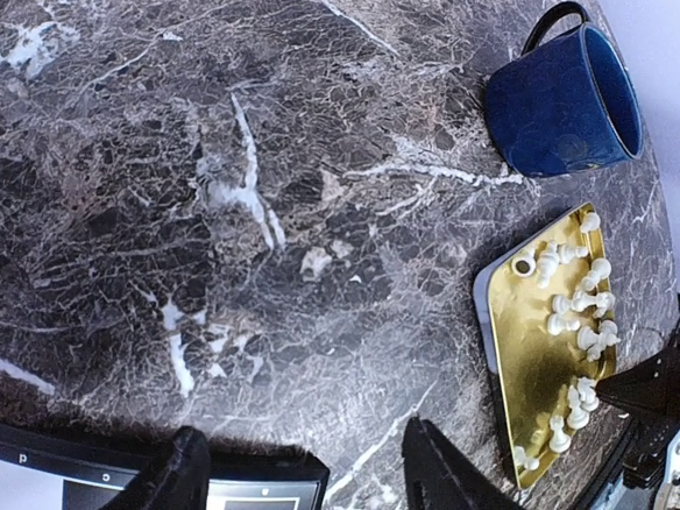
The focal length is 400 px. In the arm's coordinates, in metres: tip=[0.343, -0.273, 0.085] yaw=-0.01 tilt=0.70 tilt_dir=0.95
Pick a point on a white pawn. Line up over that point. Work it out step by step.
White pawn: pixel (559, 443)
Where the gripper would land: (231, 384)
Offset right in the picture: about 0.243 m
Offset up in the picture: about -0.090 m
Picture right, in the arm's axes = (cos(yaw), sin(yaw)) = (cos(-0.01), sin(-0.01)) = (1.000, -0.010)
Picture up, in the arm's axes = (-sin(yaw), cos(yaw)) = (0.010, 1.000)
Move = offset right * picture right + offset up * picture up = 0.243 * (1.000, -0.010) + (-0.090) * (0.010, 1.000) = (0.242, -0.092) m
Target = tip + move = (0.343, -0.273) + (0.242, -0.092) = (0.585, -0.365) m
Length of the move = sqrt(0.242^2 + (-0.092)^2) = 0.259 m
Lined up before moving (within 0.02 m)? 0.259 >= 0.02, so no
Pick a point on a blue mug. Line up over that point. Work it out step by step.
Blue mug: pixel (561, 107)
Where the gripper would land: (231, 384)
Offset right in the picture: about 0.164 m
Offset up in the picture: about 0.133 m
Picture right, in the arm's axes = (cos(yaw), sin(yaw)) = (cos(-0.01), sin(-0.01)) = (1.000, -0.010)
Picture up, in the arm's axes = (-sin(yaw), cos(yaw)) = (0.010, 1.000)
Move = offset right * picture right + offset up * picture up = 0.164 * (1.000, -0.010) + 0.133 * (0.010, 1.000) = (0.165, 0.131) m
Target = tip + move = (0.343, -0.273) + (0.165, 0.131) = (0.508, -0.142) m
Length of the move = sqrt(0.165^2 + 0.131^2) = 0.211 m
Lined up before moving (within 0.02 m)? 0.211 >= 0.02, so no
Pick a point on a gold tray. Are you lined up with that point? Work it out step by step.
Gold tray: pixel (536, 365)
Where the gripper would land: (231, 384)
Offset right in the picture: about 0.215 m
Offset up in the picture: about -0.022 m, ignoring height (the point only appears above the landing spot because of the viewpoint)
Picture right, in the arm's axes = (cos(yaw), sin(yaw)) = (cos(-0.01), sin(-0.01)) = (1.000, -0.010)
Picture up, in the arm's axes = (-sin(yaw), cos(yaw)) = (0.010, 1.000)
Move = offset right * picture right + offset up * picture up = 0.215 * (1.000, -0.010) + (-0.022) * (0.010, 1.000) = (0.215, -0.024) m
Target = tip + move = (0.343, -0.273) + (0.215, -0.024) = (0.558, -0.297) m
Length of the move = sqrt(0.215^2 + (-0.024)^2) = 0.216 m
Lined up (within 0.02 m)? 0.216 >= 0.02, so no
